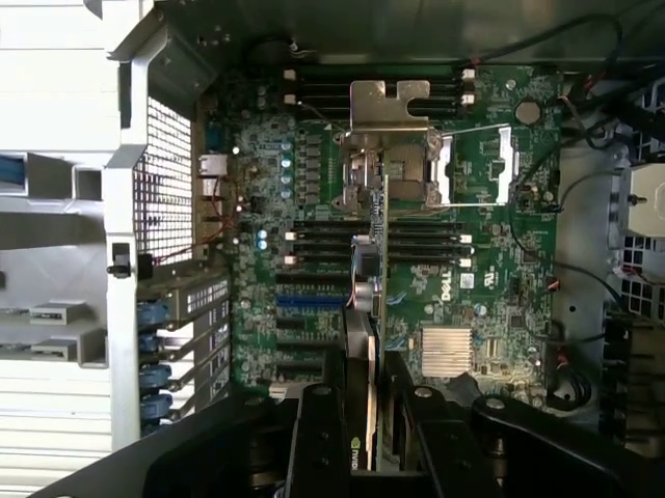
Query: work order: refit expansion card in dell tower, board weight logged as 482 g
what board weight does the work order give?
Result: the work order gives a board weight of 482 g.
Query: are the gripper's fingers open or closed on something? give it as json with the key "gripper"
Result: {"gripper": "closed"}
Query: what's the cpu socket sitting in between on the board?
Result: two groups of memory slots
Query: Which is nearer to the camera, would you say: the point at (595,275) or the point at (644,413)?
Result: The point at (644,413)
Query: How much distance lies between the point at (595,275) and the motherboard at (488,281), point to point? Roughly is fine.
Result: 4 in
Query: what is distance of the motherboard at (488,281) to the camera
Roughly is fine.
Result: 14 in
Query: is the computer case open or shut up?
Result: open, insides showing
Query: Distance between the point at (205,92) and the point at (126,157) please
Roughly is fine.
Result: 5 in
